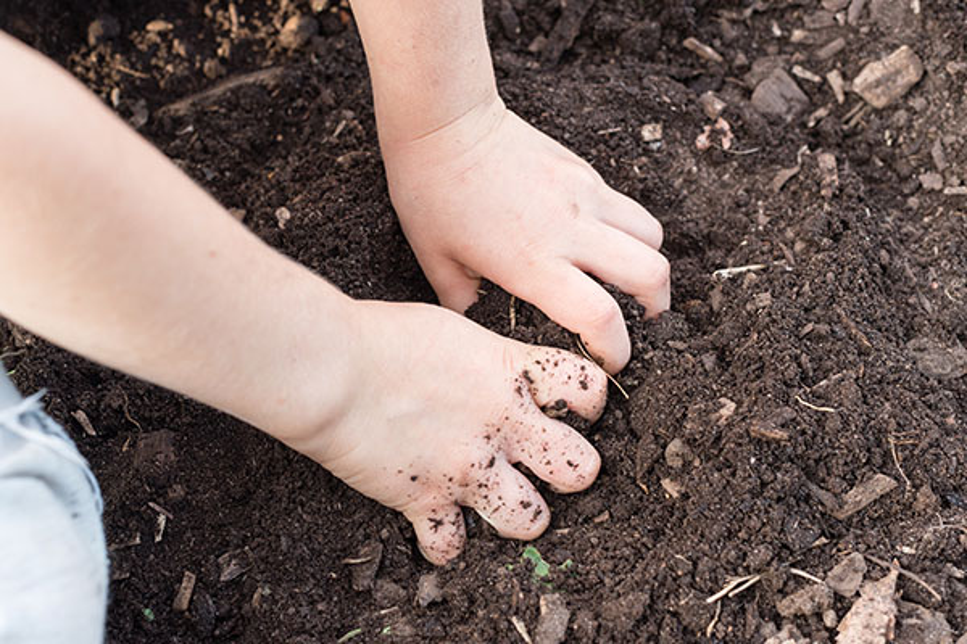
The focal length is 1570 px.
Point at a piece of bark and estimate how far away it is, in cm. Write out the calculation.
Pixel: (864, 495)
Opposite edges: (834, 516), (892, 478)
Apparent span = sqrt((892 - 834)^2 + (516 - 478)^2) = 69 px
Actual span: about 1.7 cm
Depth = focal length * actual span / apparent span = 1570 * 1.7 / 69 = 38.7 cm
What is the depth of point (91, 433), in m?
0.42
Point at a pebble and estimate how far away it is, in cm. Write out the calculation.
Pixel: (888, 78)
Opposite edges: (861, 95), (919, 58)
Apparent span = sqrt((919 - 861)^2 + (95 - 58)^2) = 69 px
Actual span: about 2.1 cm
Depth = focal length * actual span / apparent span = 1570 * 2.1 / 69 = 47.8 cm
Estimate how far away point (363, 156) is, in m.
0.46
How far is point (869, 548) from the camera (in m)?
0.37
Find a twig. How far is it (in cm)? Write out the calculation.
Pixel: (223, 89)
Opposite edges: (158, 113), (284, 68)
Apparent span = sqrt((284 - 158)^2 + (113 - 68)^2) = 134 px
Actual span: about 4.2 cm
Depth = focal length * actual span / apparent span = 1570 * 4.2 / 134 = 49.2 cm
